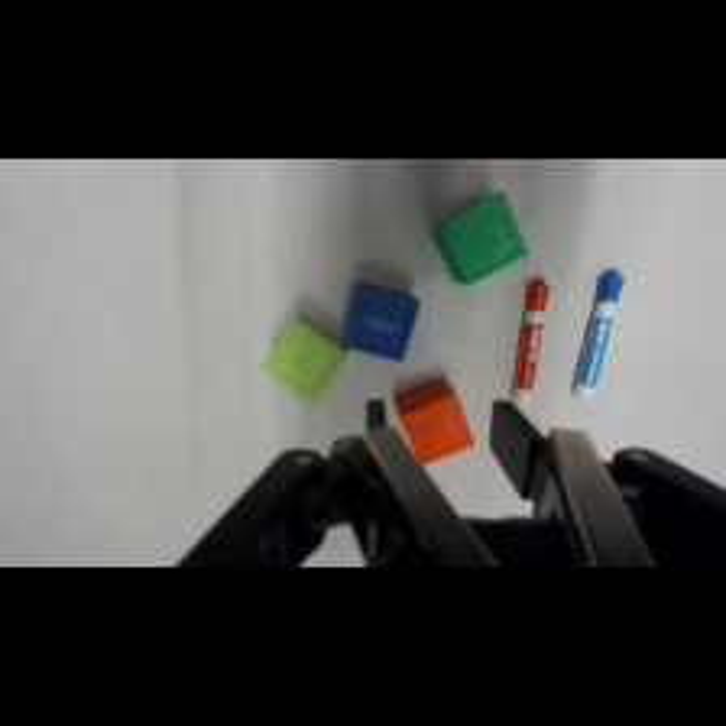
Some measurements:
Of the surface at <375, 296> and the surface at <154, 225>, the surface at <154, 225> is lower.
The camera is 0.390 m above the table.
